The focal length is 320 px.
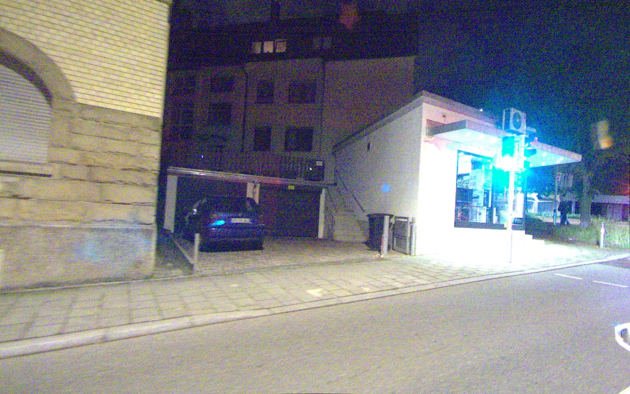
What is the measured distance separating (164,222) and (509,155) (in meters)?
11.1

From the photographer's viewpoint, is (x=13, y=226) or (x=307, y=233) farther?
(x=307, y=233)

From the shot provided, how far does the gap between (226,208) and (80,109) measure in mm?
4865

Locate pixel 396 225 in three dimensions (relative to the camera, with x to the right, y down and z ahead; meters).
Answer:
(2.28, 0.73, 9.33)

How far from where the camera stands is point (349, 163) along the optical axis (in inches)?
560

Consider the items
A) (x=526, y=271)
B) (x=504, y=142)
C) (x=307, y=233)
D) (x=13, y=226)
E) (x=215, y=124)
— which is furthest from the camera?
(x=215, y=124)

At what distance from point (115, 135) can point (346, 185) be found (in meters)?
10.3

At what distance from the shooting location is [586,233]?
535 inches

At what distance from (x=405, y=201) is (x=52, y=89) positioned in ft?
26.5

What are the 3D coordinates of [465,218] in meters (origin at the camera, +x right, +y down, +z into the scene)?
(4.52, 0.56, 9.85)

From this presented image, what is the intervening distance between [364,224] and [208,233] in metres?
6.31

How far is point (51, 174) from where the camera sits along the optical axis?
4.81 metres

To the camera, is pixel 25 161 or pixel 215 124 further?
pixel 215 124

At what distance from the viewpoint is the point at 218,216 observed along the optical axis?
7.83 m

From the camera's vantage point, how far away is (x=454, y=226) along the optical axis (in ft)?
31.6

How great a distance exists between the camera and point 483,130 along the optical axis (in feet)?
27.2

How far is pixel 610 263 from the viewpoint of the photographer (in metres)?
8.70

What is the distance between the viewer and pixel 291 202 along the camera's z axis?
13.2 metres

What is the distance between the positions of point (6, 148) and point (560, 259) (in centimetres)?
1205

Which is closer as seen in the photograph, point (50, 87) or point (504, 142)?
point (50, 87)

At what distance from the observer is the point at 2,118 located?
4.71m

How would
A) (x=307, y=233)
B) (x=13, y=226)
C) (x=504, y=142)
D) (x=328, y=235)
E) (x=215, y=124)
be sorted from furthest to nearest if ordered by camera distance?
(x=215, y=124) → (x=307, y=233) → (x=328, y=235) → (x=504, y=142) → (x=13, y=226)

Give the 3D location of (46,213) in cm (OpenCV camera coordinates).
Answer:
(-401, 20, 478)
